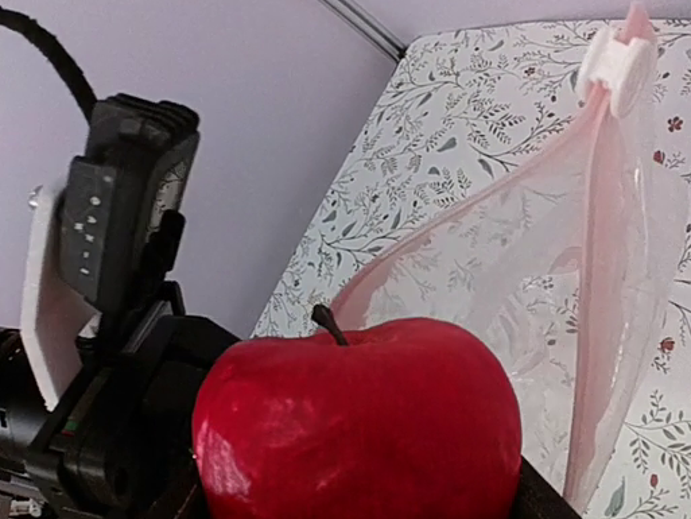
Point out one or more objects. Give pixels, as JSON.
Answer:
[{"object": "zip-top bag", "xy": [552, 256]}]

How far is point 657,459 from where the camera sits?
25.8cm

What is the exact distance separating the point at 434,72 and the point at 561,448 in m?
0.550

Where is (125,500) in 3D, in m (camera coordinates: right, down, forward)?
(-0.063, 0.069, 0.109)

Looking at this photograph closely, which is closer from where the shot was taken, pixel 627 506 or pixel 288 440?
pixel 288 440

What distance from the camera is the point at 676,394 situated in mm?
266

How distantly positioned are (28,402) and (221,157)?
0.612 meters

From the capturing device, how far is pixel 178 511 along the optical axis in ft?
0.233

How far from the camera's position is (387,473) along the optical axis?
0.227ft

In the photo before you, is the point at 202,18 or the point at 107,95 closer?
the point at 107,95

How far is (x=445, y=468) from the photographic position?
71mm

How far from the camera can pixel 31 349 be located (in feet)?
0.366

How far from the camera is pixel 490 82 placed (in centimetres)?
54.7

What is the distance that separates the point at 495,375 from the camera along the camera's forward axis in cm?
8.3

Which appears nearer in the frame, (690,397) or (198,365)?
(198,365)

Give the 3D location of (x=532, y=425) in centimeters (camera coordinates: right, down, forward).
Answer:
(15.7, 14.1, 34.9)

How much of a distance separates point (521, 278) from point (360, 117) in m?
0.509

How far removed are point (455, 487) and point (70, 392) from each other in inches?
4.57
